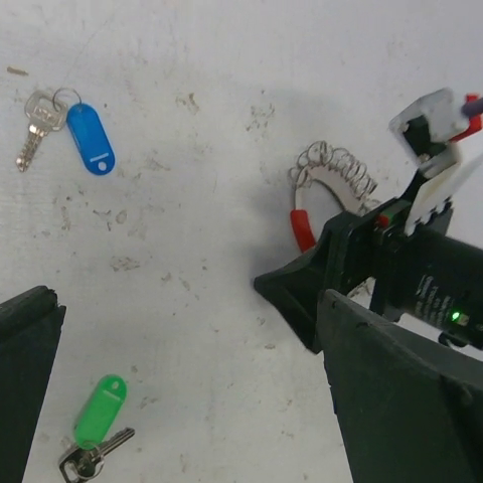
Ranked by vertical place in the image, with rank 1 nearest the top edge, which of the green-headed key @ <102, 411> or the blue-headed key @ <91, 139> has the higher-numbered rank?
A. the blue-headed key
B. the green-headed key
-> B. the green-headed key
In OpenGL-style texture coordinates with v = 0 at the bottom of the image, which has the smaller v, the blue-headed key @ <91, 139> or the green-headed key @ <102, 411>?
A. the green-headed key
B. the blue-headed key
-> A. the green-headed key
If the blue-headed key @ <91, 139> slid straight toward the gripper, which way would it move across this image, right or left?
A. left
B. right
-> B. right
